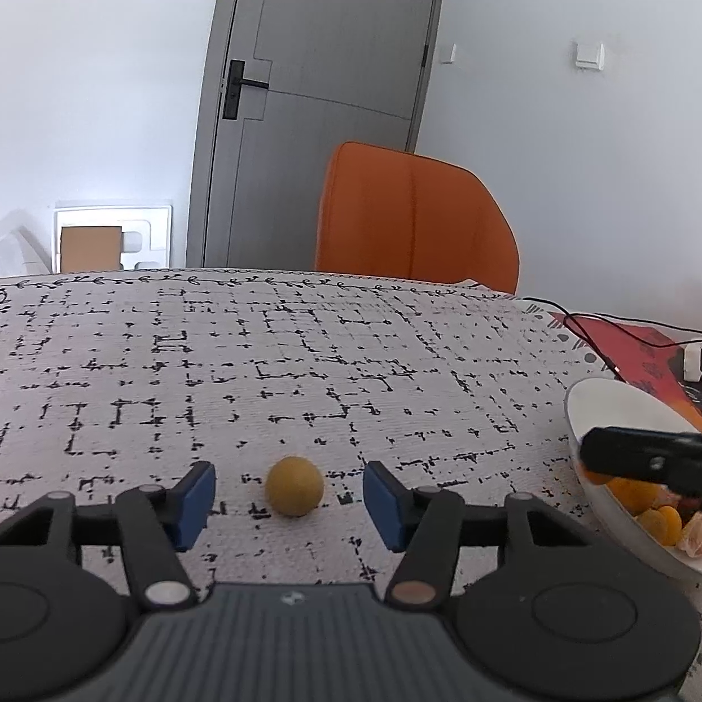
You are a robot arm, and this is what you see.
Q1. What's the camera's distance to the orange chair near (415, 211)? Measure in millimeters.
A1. 745

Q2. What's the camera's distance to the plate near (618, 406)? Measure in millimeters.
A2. 270

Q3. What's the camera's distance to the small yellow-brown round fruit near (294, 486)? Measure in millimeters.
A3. 180

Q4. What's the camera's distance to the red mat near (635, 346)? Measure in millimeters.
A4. 508

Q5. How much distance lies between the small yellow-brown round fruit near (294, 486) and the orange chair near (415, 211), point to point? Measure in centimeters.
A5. 70.9

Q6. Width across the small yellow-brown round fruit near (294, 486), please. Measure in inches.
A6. 1.1

